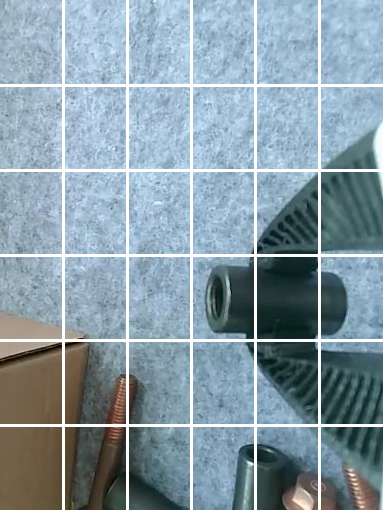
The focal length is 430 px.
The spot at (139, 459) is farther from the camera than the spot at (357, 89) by 2.9 cm.
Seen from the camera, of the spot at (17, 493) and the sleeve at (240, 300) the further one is the spot at (17, 493).
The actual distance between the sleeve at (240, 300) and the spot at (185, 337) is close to 6.8 cm.
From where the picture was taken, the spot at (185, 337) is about 17.2 cm away.
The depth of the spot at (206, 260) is 16.9 cm.
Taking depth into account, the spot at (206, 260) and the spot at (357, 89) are 7.8 cm apart.
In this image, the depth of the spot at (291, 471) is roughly 15.6 cm.
